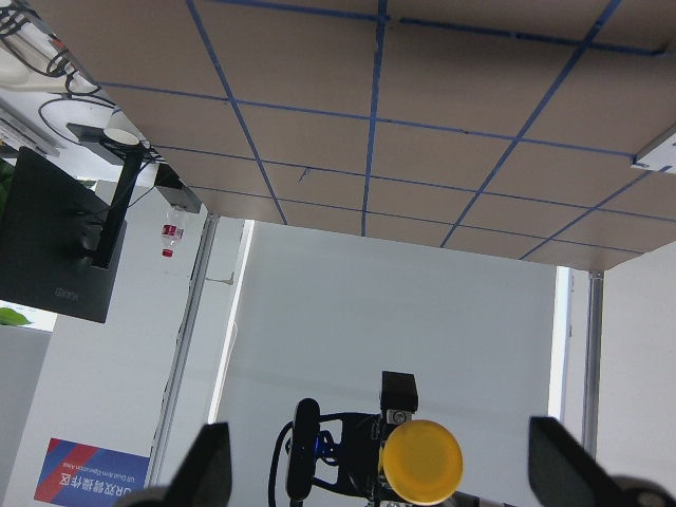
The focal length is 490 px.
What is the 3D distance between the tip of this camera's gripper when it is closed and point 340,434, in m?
0.323

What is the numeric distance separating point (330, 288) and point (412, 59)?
6.486 feet

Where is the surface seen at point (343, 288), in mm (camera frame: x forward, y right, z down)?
(2568, 19, 185)

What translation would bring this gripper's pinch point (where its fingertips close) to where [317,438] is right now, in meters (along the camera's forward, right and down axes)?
(0.296, -0.033, 0.114)

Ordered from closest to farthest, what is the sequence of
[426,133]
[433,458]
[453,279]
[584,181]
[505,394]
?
[433,458] < [426,133] < [584,181] < [505,394] < [453,279]

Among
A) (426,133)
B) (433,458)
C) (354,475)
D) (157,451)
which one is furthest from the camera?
(157,451)

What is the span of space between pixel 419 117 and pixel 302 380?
190.7 centimetres

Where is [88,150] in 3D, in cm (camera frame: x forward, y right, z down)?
(136.5, -70.1, -28.7)

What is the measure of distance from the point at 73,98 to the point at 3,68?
140mm

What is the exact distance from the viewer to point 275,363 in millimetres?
2492

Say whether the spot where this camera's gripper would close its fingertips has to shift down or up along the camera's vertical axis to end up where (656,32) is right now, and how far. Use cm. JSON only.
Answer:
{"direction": "up", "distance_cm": 30.2}

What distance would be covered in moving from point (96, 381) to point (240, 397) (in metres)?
0.723

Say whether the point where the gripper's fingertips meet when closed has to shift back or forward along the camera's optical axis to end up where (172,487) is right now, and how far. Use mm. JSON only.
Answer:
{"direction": "back", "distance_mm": 50}

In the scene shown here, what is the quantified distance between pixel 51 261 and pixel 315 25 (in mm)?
860

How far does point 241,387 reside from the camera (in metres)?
2.472

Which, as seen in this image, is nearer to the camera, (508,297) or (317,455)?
(317,455)

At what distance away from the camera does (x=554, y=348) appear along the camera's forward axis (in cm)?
243.7

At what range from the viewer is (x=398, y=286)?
2.557m

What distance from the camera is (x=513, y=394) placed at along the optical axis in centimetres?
239.0

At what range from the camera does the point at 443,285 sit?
2546mm

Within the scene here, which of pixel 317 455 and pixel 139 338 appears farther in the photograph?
pixel 139 338

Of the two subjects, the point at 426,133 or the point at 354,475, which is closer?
the point at 354,475

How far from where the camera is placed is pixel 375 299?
2.547m

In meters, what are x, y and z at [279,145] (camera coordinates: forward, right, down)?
(0.974, -0.121, -0.215)

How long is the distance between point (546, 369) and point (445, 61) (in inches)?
84.14

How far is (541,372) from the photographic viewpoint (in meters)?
2.410

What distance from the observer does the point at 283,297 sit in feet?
8.451
